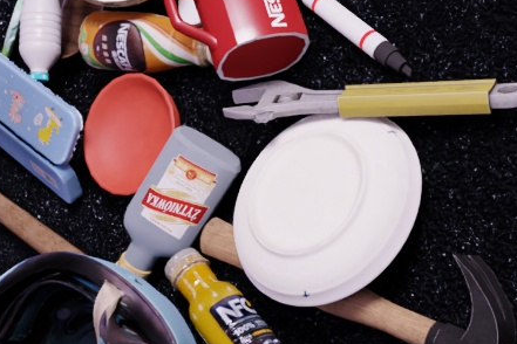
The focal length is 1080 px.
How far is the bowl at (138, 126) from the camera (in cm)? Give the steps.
Endpoints: (156, 80), (93, 178)
Actual size ≈ 11.7 cm
Size in pixels = sqrt((156 - 93)^2 + (178 - 80)^2) = 117 px
Depth = focal length * actual size / size in pixels = 1080 * 11.7 / 117 = 108.0 cm
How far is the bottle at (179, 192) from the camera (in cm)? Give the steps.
Endpoints: (212, 139), (130, 271)
Actual size ≈ 14.8 cm
Size in pixels = sqrt((212 - 130)^2 + (271 - 139)^2) = 155 px
Depth = focal length * actual size / size in pixels = 1080 * 14.8 / 155 = 103.1 cm
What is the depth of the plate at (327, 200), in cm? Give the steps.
Endpoints: (324, 115), (324, 305)
Actual size ≈ 16.0 cm
Size in pixels = 305 - 115 = 190 px
Depth = focal length * actual size / size in pixels = 1080 * 16.0 / 190 = 90.9 cm
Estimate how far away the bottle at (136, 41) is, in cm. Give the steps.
Endpoints: (78, 40), (206, 47)
Actual size ≈ 12.6 cm
Size in pixels = sqrt((206 - 78)^2 + (47 - 40)^2) = 128 px
Depth = focal length * actual size / size in pixels = 1080 * 12.6 / 128 = 106.3 cm
